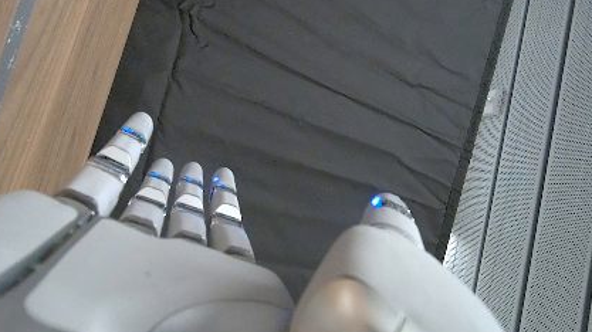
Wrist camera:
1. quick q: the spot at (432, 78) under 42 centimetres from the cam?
No
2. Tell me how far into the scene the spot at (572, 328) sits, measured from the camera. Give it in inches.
I'd say 48.7 inches.
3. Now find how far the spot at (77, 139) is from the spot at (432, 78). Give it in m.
About 0.802 metres, straight-line.
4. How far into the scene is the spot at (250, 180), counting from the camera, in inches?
Looks like 25.2 inches.
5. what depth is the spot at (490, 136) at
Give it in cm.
Close to 172.4 centimetres.
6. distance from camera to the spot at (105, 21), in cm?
It's 34.4 centimetres away.
